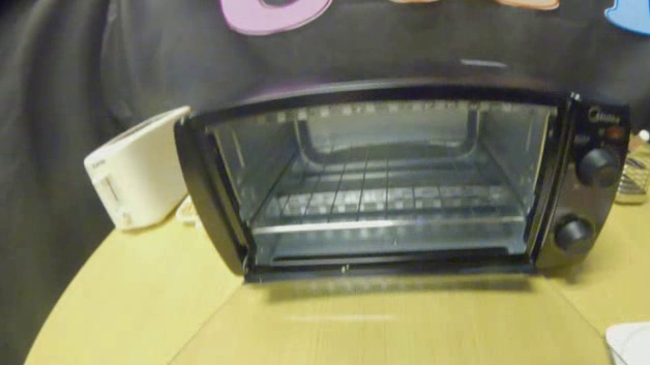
> Depth of the point at (397, 202) from the viewer? No need to be exact.
34 cm
> Compute the norm of the vector from the worktop at (149, 318) to the white toaster at (138, 170). No need to be exact.
25 cm
> Check whether the point at (288, 68) lies at a greater depth than the worktop at (149, 318).
Yes
> What is the distance between the camera and the white toaster at (138, 170)? No need to be exact.
46 cm
> If I'm looking through this camera, how far away is the point at (559, 161)? No need to be exact.
20 cm
> Depth estimate for the point at (409, 82), please. No need to be exact.
21 cm
> From the camera, how far is the point at (399, 244)? No need to be exact.
29 cm
